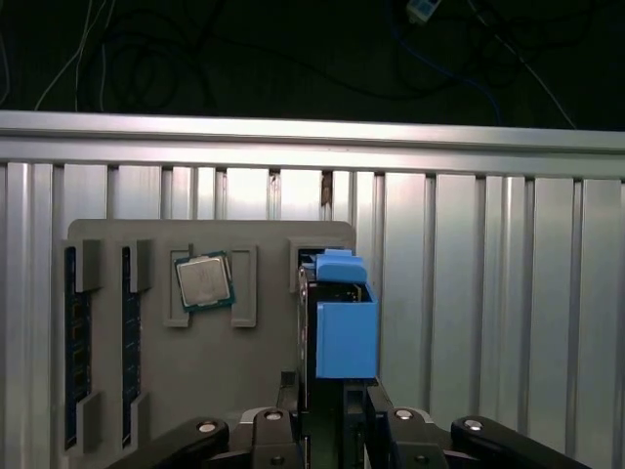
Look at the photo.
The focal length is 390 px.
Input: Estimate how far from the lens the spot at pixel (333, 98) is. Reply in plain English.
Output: By my estimate, the spot at pixel (333, 98) is 113.0 cm from the camera.
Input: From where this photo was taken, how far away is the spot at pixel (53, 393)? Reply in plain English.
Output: The distance from the camera to the spot at pixel (53, 393) comes out to 28.4 cm.
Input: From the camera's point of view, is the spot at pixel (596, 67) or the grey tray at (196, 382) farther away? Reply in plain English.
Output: In this photo, of the grey tray at (196, 382) and the spot at pixel (596, 67), the more distant one is the spot at pixel (596, 67).
